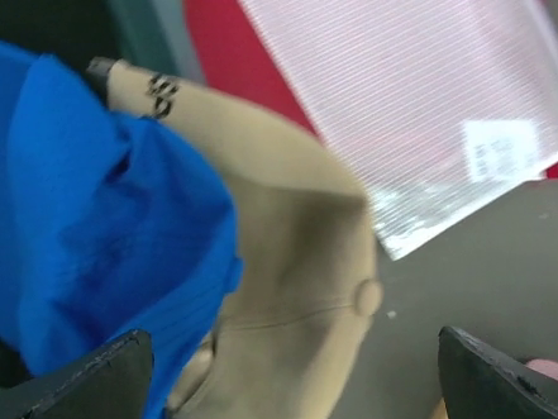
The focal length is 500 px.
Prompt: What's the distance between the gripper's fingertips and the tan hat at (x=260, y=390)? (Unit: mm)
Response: 96 millimeters.

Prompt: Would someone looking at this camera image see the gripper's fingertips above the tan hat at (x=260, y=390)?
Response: Yes.

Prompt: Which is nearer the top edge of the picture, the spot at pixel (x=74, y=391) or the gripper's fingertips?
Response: The gripper's fingertips.

